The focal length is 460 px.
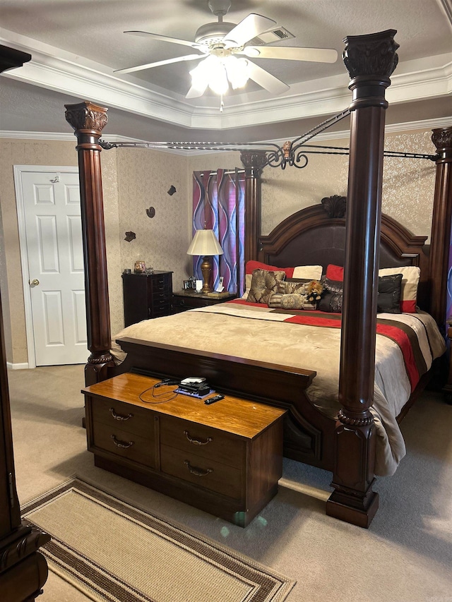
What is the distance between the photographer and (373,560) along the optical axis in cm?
207

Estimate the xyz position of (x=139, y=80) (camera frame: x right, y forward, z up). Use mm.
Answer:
(-725, 3820, 1845)

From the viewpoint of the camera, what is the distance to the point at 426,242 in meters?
4.39

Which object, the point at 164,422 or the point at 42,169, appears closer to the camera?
the point at 164,422

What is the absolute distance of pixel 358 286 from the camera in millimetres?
2156

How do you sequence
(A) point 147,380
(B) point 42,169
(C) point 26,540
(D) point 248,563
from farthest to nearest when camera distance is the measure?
(B) point 42,169
(A) point 147,380
(D) point 248,563
(C) point 26,540

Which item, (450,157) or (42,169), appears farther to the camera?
(42,169)

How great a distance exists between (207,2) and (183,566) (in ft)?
9.57

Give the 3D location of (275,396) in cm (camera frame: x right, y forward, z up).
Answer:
(29, 264, -55)

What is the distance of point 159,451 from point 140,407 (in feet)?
0.86

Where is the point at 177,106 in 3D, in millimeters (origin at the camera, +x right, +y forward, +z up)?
(-460, 4340, 1855)

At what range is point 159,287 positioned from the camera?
208 inches

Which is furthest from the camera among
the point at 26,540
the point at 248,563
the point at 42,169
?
the point at 42,169

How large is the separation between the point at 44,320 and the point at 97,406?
265 cm

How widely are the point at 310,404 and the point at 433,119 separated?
318 centimetres

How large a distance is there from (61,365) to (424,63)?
457 centimetres

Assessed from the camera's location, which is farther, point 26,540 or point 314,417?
point 314,417

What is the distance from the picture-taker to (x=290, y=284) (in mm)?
4457

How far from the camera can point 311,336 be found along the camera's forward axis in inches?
123

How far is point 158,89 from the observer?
158 inches

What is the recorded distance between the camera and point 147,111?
13.4ft

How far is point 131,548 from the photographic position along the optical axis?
216 centimetres

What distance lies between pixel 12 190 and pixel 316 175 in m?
3.25
